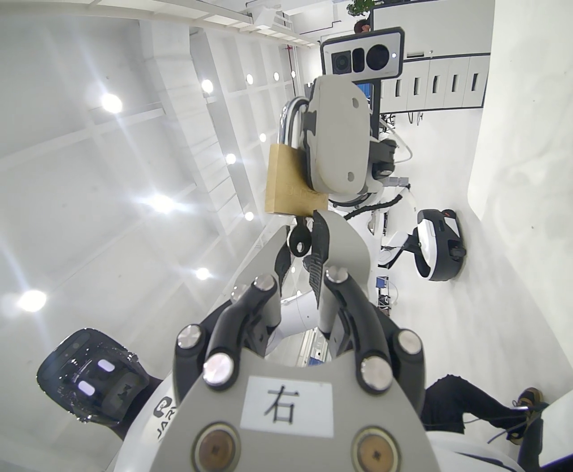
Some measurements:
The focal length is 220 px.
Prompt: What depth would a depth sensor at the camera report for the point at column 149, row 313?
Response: approximately 10.9 feet

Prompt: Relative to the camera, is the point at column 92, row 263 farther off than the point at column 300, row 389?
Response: yes

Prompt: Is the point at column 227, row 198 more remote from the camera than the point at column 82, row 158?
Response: yes

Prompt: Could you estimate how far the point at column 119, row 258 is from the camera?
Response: approximately 9.8 feet

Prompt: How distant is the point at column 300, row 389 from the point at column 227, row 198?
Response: approximately 16.2 feet

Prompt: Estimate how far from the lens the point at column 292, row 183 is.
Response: approximately 0.4 feet

